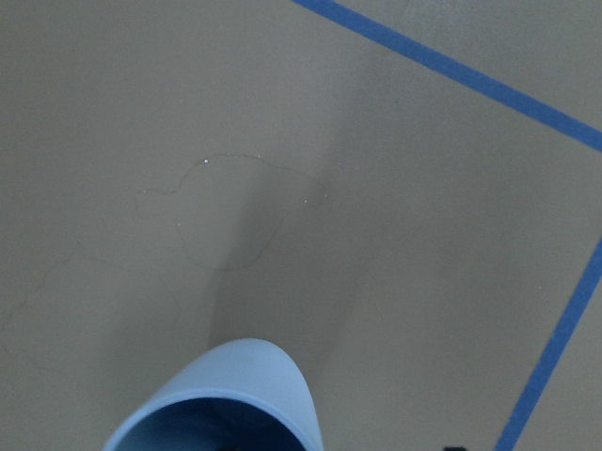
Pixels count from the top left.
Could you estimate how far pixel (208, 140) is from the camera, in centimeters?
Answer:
24.6 cm
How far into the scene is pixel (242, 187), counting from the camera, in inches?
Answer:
9.7 in
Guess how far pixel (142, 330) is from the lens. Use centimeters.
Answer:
24.9 cm
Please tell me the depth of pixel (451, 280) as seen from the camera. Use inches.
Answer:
9.6 in
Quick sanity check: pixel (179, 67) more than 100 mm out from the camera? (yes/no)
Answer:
Yes
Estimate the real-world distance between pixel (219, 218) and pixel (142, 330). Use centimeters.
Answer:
7.8 cm
